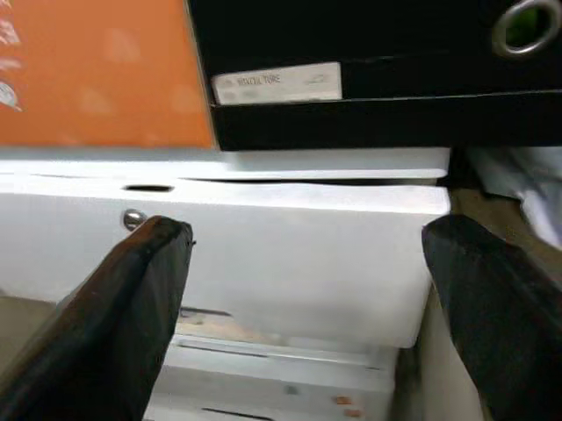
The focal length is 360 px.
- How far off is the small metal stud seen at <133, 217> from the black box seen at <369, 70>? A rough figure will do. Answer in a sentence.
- A string stretched from the black box seen at <369, 70> to the small metal stud seen at <133, 217> would measure 18 cm.
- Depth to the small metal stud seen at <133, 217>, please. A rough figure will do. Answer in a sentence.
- From the lens, the small metal stud seen at <133, 217> is about 24 cm away.
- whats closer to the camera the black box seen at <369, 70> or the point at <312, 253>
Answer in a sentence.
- Weighing the black box seen at <369, 70> against the point at <312, 253> for camera distance, the nearer is the black box seen at <369, 70>.
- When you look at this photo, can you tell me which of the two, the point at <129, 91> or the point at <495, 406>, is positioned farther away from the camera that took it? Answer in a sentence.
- Of the pair the point at <129, 91> and the point at <495, 406>, the one farther out is the point at <129, 91>.
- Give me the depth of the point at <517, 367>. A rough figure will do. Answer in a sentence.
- Looking through the camera, the point at <517, 367> is about 6 cm away.
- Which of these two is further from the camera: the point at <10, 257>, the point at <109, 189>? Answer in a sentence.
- Measured from the camera, the farther of the point at <10, 257> and the point at <109, 189> is the point at <10, 257>.
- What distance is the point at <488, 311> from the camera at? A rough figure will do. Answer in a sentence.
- The distance between the lens and the point at <488, 311> is 7 cm.
